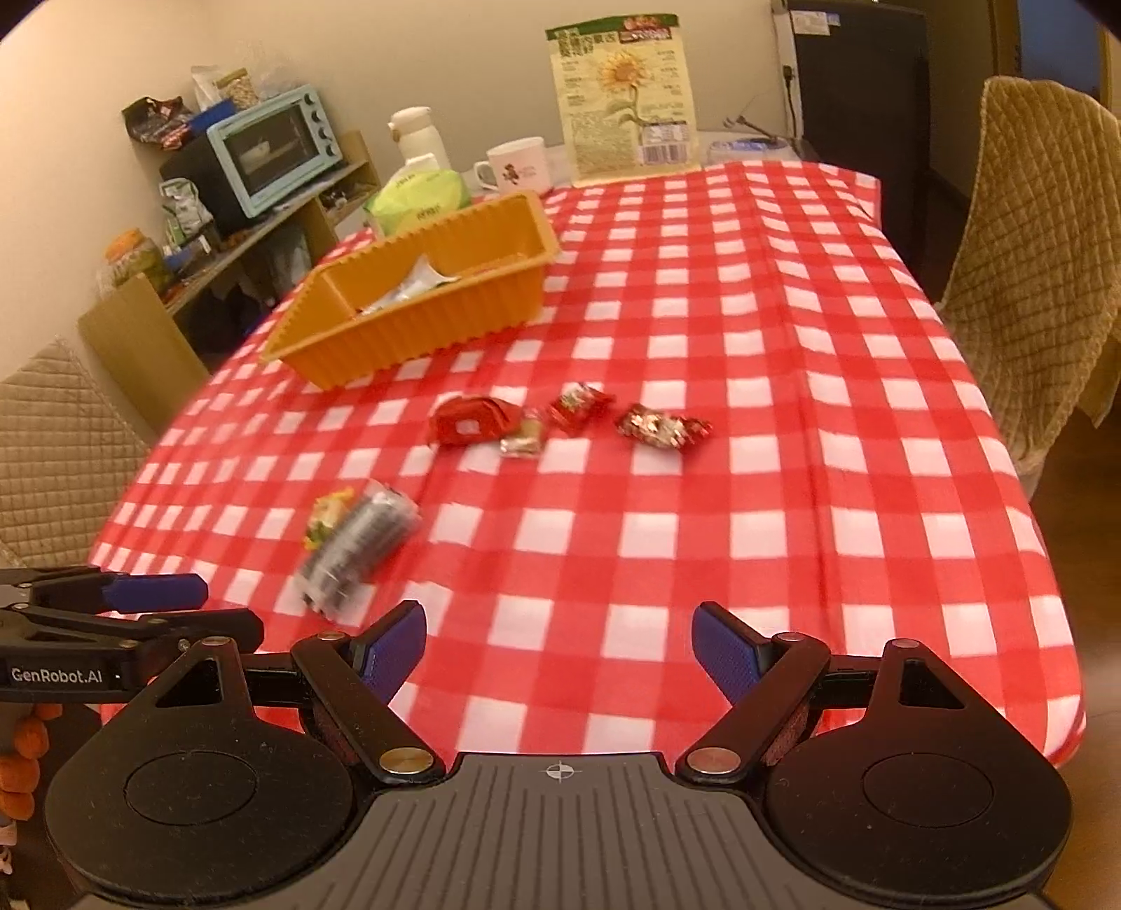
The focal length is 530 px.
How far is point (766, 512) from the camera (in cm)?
25.8
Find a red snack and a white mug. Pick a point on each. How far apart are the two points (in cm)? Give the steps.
Red snack: at (461, 421), depth ≈ 33.3 cm
White mug: at (519, 165), depth ≈ 63.3 cm
Difference across the image ≈ 40.5 cm
Depth difference = 63.3 - 33.3 = 30.0 cm
Total distance = √(difference across the image² + depth difference²) = √(40.5² + 30.0²) = 50.4 cm
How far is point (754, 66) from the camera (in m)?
0.938
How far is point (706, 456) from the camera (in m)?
0.294
